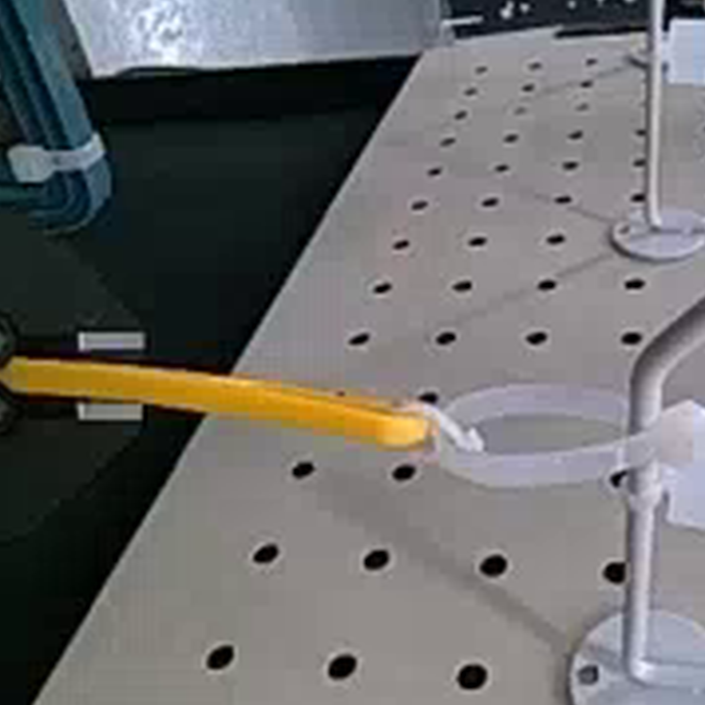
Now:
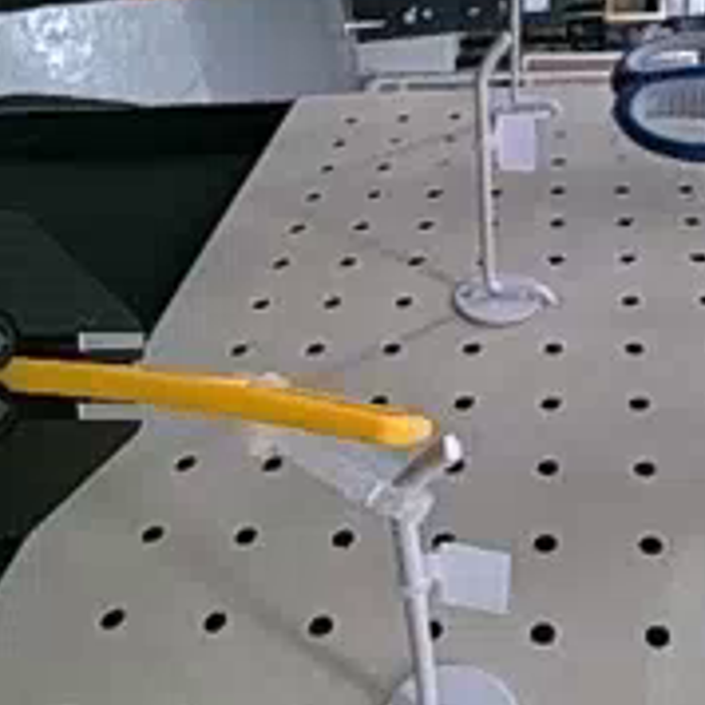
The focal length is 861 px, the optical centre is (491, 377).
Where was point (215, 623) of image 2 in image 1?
[377, 561]
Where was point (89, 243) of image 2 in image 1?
[220, 196]
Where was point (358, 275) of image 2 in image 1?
[502, 214]
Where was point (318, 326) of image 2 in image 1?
[465, 264]
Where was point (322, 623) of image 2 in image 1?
[495, 563]
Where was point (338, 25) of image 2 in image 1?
[436, 22]
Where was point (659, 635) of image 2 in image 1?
out of view
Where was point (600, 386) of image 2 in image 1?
out of view
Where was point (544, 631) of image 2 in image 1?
out of view
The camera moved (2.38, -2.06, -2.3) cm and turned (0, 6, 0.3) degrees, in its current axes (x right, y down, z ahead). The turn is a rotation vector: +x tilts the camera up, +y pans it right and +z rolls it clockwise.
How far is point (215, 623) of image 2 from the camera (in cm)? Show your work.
Match in image 1: (377, 561)
Lens distortion: small
With the camera's turn undone = (377, 561) rotated by (0, -6, -0.3) degrees = (285, 565)
Shift in x = 285 - 215 = 70 px
Pixels from centre = 285 - 491 = -206 px
Depth = (focal length * move right - pixels from centre * move ahead) / shift = (861 * 2.38 - (-206) * (-2.3)) / 70 = (2049.18 - 473.8) / 70 = 1575.38 / 70 = 22.5 cm
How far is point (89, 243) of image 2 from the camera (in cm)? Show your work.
Match in image 1: (220, 196)
Lens distortion: small
With the camera's turn undone = (220, 196) rotated by (0, -6, -0.3) degrees = (116, 190)
Shift in y = 190 - 243 = -53 px
Pixels from centre = 190 - 377 = -187 px
Depth = (focal length * move down - pixels from centre * move ahead) / shift = (861 * (-2.06) - (-187) * (-2.3)) / (-53) = (-1773.66 - 430.1) / (-53) = -2203.76 / (-53) = 41.6 cm
